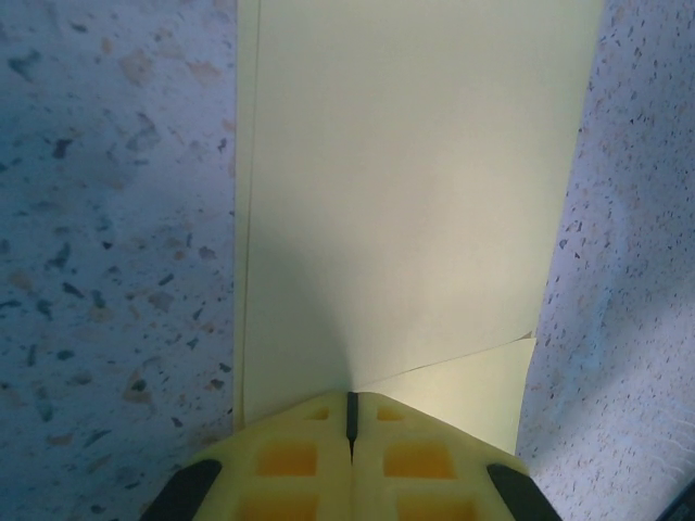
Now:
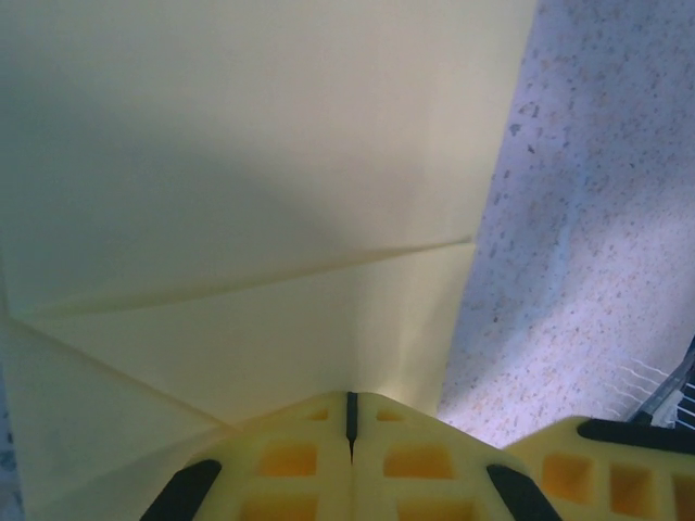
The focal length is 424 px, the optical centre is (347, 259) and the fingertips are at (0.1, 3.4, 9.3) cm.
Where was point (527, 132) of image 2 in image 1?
[573, 244]
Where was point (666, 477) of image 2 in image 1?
out of view
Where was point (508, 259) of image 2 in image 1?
[561, 345]
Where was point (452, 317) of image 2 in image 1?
[516, 399]
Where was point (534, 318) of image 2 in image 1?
[586, 391]
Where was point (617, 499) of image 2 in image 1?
out of view
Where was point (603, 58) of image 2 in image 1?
[634, 173]
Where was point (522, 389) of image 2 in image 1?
[579, 455]
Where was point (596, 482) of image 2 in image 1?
out of view
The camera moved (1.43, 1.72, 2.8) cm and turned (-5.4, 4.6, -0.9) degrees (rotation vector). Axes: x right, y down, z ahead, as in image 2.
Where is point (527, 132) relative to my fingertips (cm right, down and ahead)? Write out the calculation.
Match in image 1: (573, 244)
Lens distortion: small
Corrected for the turn = (573, 244) rotated by (5.4, -4.6, 0.9) degrees = (533, 208)
Shift in y = 208 - 132 = 76 px
Pixels from centre = 208 - 259 = -51 px
Depth = (focal length · move down - pixels from centre · move ahead) / shift = (424 · 1.72 - (-51) · 2.8) / 76 = (729.28 - (-142.8)) / 76 = 872.08 / 76 = 11.5 cm
Right of the camera = (x - centre x) · depth / focal length = (527 - 347) · 11.5 / 424 = 4.9 cm
Down from the camera = (y - centre y) · depth / focal length = (132 - 259) · 11.5 / 424 = -3.4 cm
From the fingertips = (right, down, depth) - fingertips = (4.9, -3.4, 11.5) - (0.1, 3.4, 9.3) = (4.8, -6.8, 2.2) cm
Between the fingers? no
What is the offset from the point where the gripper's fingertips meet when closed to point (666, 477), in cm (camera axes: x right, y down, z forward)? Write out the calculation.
Match in image 1: out of view, so can't triangulate
Depth by eye ≈ 8.5 cm
Right of the camera = (x - centre x) · depth / focal length = (666 - 347) · 8.5 / 424 = 6.4 cm
Down from the camera = (y - centre y) · depth / focal length = (477 - 259) · 8.5 / 424 = 4.4 cm
From the fingertips = (right, down, depth) - fingertips = (6.4, 4.4, 8.5) - (0.1, 3.4, 9.3) = (6.3, 1.0, -0.8) cm
Between the fingers? no
